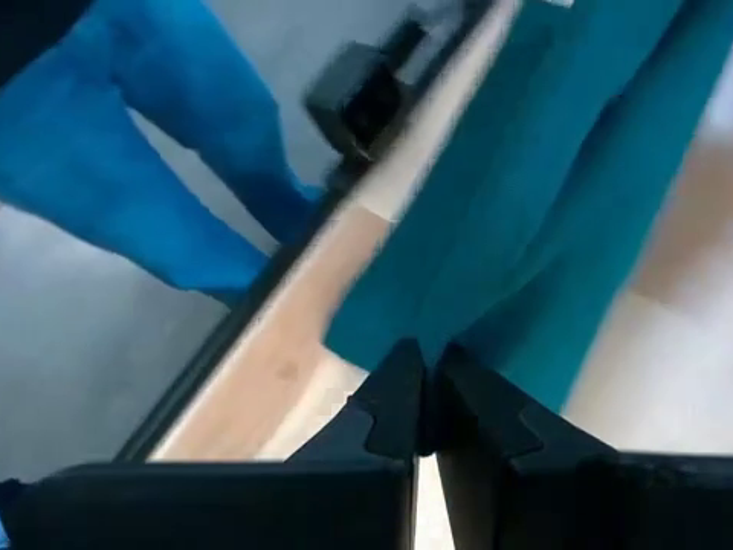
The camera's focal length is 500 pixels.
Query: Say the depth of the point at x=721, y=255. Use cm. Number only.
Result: 20.1
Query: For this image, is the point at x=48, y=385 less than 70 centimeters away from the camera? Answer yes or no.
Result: no
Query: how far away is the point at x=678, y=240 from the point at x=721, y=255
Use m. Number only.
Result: 0.017
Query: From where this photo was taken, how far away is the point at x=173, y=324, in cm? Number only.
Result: 135.5
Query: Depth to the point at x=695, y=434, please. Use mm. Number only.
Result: 180
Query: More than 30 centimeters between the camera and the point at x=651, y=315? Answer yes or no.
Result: no
